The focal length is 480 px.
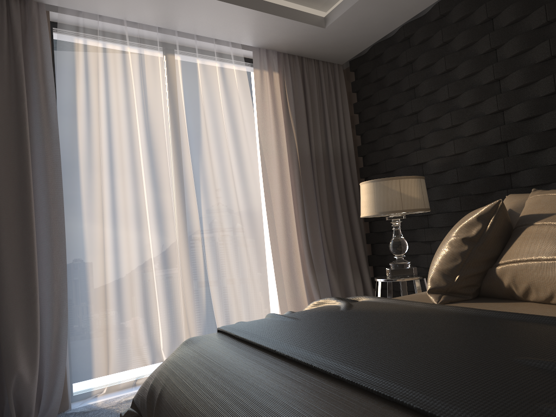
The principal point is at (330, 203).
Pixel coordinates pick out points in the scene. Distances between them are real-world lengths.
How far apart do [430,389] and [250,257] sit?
2997 mm

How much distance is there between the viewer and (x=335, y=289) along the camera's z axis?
4.01 m

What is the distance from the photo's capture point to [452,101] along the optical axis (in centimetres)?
338

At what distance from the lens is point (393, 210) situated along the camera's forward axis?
2.95 m

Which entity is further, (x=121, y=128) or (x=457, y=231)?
(x=121, y=128)

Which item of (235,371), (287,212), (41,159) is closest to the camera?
(235,371)

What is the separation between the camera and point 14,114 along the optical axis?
9.11ft

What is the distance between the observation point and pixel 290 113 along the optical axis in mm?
4039

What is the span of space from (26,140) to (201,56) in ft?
4.64

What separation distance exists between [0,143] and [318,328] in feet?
7.49

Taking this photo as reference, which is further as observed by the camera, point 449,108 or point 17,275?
point 449,108

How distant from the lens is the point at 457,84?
3.29 meters

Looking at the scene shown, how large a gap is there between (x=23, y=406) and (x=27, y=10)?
230 centimetres

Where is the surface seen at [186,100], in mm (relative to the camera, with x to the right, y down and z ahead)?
(-1074, -769, 3566)

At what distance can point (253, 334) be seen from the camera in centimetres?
158

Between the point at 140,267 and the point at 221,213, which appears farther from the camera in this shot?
the point at 221,213

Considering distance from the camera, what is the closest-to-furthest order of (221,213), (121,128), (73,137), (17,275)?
(17,275) < (73,137) < (121,128) < (221,213)

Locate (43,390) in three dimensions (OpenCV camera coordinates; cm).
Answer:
(-161, 105, 268)

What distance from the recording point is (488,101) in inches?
121

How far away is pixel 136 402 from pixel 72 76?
2186 millimetres

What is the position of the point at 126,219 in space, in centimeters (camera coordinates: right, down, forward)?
(-135, 10, 316)

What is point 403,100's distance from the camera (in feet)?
12.5

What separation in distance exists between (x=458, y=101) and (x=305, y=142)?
1.37 meters
